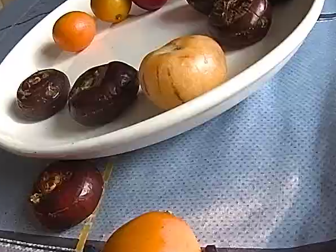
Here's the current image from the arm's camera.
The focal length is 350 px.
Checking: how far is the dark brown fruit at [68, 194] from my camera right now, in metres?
0.163 metres
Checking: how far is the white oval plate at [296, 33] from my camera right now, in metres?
0.136 metres
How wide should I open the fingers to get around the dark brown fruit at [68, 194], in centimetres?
3.9 centimetres
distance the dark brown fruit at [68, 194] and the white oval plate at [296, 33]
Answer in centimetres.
13.0 centimetres
